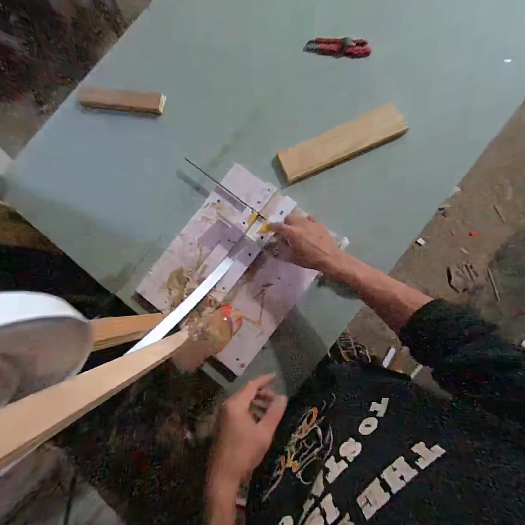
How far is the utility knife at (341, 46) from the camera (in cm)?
54.2
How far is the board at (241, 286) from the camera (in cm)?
55.9
